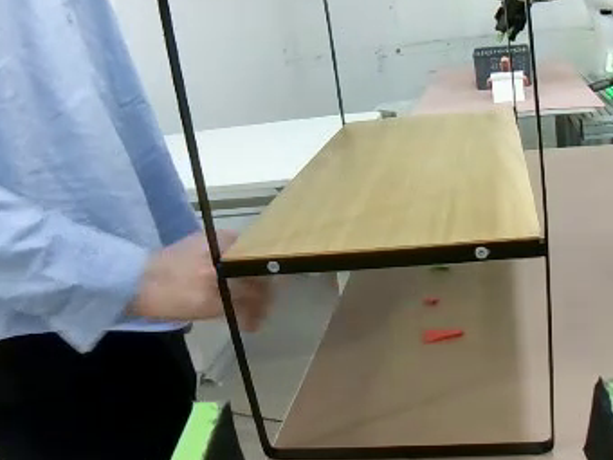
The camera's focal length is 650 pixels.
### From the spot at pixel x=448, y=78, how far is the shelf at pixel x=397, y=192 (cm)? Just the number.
221.9

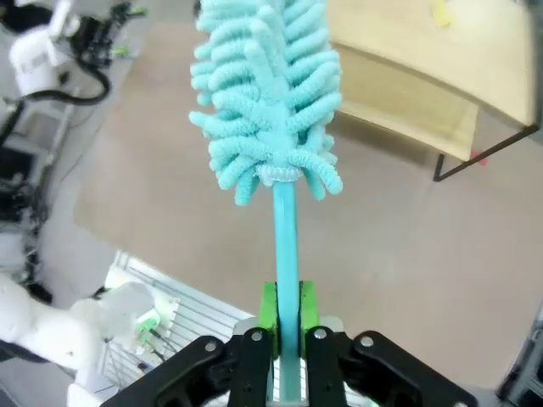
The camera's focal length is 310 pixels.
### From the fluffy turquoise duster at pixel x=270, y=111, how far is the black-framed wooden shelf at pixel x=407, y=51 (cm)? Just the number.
24.5

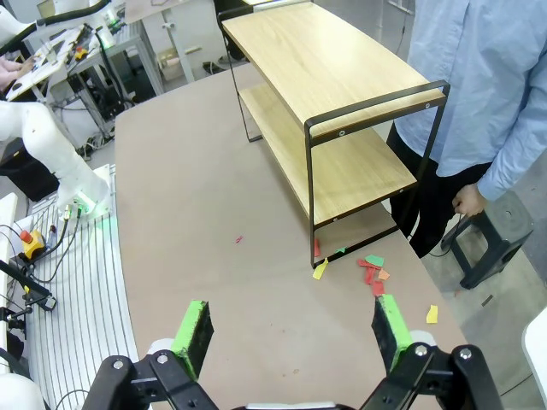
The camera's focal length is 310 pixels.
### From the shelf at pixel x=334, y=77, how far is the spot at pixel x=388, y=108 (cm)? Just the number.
9.0

